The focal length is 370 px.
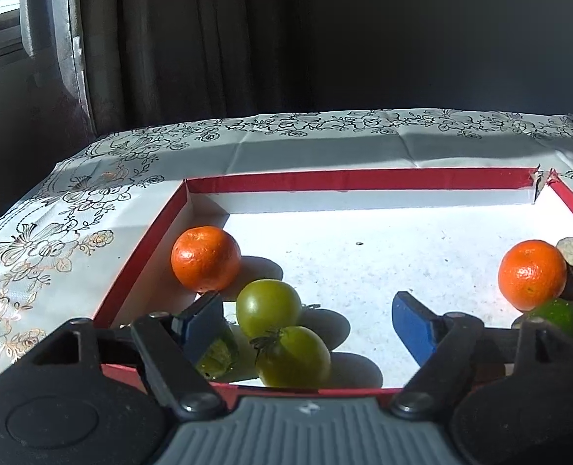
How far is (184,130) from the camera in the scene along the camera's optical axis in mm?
538

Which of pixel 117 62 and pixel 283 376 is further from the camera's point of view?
pixel 117 62

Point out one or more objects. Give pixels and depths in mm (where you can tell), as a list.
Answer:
- green tomato [294,356]: 142 mm
- red tray [358,179]: 287 mm
- orange [204,259]: 214 mm
- green lime [556,318]

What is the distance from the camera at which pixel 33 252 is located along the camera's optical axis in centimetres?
28.3

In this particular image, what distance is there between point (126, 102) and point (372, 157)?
0.496 metres

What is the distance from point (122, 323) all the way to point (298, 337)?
0.356 feet

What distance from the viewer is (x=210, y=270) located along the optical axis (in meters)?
0.214

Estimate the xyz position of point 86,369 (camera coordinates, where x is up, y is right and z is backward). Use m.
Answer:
(-0.030, -0.044, -0.067)

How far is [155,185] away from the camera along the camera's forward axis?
0.374 metres

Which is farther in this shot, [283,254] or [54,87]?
[54,87]

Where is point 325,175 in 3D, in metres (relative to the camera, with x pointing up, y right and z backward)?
(0.046, 0.031, -0.289)

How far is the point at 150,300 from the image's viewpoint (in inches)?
8.82

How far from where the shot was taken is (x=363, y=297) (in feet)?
0.712

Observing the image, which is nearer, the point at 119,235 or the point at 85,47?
the point at 119,235

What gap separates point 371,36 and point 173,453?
1278 mm

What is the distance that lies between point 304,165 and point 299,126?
131 mm

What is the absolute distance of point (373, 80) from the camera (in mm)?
1154

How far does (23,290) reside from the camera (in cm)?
24.0
